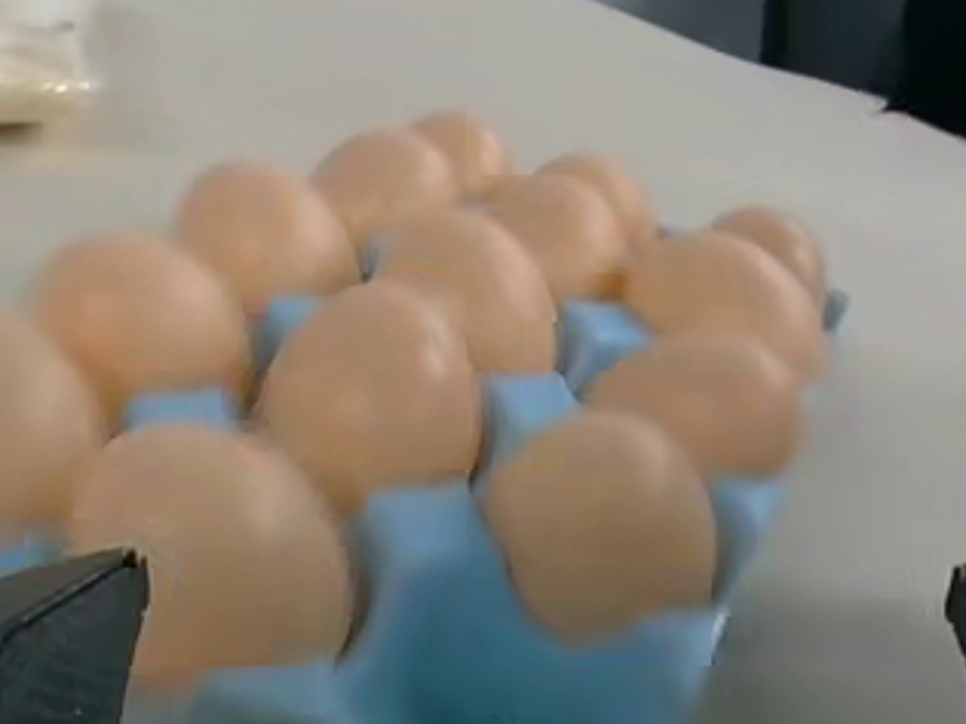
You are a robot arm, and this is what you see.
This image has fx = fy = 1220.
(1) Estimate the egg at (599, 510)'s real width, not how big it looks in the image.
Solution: around 3.6 cm
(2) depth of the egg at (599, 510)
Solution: around 19.1 cm
